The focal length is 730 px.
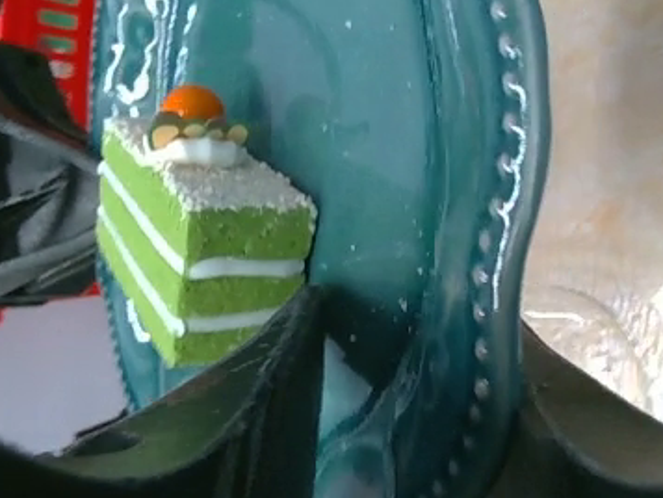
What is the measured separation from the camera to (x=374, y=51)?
0.427 ft

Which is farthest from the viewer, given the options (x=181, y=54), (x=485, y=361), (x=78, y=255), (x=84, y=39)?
(x=84, y=39)

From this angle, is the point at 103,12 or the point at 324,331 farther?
the point at 103,12

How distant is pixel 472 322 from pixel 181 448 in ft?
0.123

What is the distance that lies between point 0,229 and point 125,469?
21.6cm

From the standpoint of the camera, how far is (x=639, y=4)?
1.152ft

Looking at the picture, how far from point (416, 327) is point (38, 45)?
41.8cm

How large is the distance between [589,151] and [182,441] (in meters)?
0.343

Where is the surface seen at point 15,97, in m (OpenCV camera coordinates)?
(-0.115, -0.056, 0.278)

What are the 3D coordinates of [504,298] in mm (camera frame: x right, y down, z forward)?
(21, 6, 87)

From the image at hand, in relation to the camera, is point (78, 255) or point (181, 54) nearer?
point (181, 54)

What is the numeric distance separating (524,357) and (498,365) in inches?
0.44

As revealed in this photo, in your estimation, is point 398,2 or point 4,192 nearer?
point 398,2

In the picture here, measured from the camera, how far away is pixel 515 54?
0.083 metres

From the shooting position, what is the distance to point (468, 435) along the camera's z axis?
0.093 m

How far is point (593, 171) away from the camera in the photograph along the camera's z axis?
1.229 feet

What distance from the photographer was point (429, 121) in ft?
0.384

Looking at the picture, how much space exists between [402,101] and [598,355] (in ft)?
0.951

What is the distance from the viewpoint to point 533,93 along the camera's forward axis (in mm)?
82

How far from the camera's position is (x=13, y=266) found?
0.242m

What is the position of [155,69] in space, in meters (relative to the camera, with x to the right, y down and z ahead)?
(-0.052, -0.054, 0.222)

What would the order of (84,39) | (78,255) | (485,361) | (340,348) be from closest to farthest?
(485,361)
(340,348)
(78,255)
(84,39)

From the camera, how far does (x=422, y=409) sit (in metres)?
0.101
